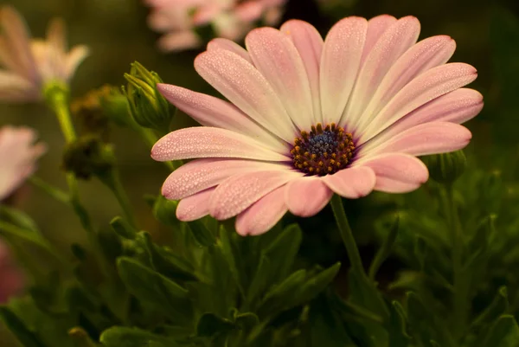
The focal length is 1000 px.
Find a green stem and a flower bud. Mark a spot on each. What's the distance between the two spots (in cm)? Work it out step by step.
Green stem: pixel (456, 264), depth ≈ 20.8 cm
Flower bud: pixel (147, 99), depth ≈ 18.9 cm
Gap in the image plane ≈ 7.0 cm
Depth gap = 20.8 − 18.9 = 1.9 cm
Total distance = √(gap in the image plane² + depth gap²) = √(7.0² + 1.9²) = 7.3 cm
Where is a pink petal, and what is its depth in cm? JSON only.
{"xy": [210, 145], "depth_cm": 17.9}
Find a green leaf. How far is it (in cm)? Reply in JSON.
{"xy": [155, 289], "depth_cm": 20.2}
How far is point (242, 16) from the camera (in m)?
0.28
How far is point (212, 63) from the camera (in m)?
0.19
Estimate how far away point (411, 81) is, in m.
0.18
